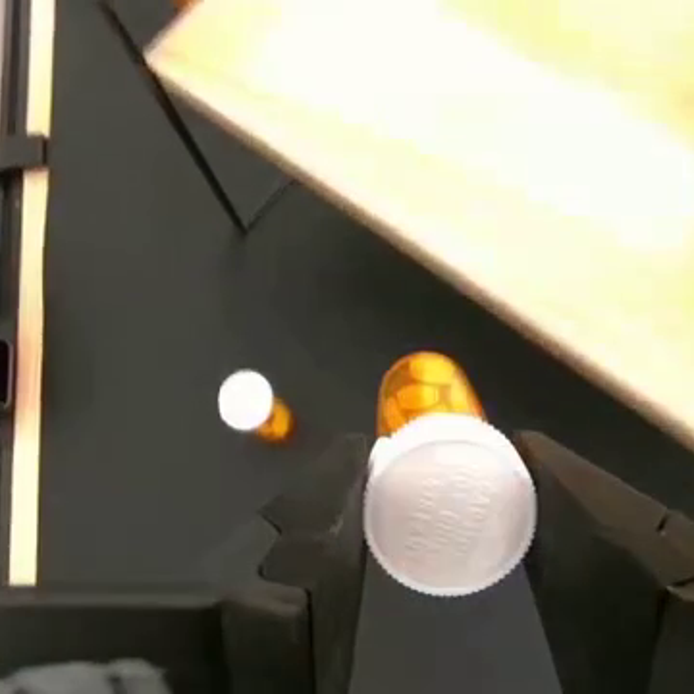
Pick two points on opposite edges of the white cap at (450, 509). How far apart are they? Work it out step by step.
Real span ~ 2.7 cm
Endpoints: (450, 413), (450, 594)
Span in the image = 594 - 413 = 181 px
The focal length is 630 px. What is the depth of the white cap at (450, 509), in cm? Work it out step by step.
Depth = focal length * real span / span in the image = 630 * 2.7 / 181 = 9.4 cm
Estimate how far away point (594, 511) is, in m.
0.07
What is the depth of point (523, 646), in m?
0.32
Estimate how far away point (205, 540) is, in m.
0.34
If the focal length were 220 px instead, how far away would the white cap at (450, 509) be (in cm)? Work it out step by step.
Depth = focal length * real span / span in the image = 220 * 2.7 / 181 = 3.3 cm
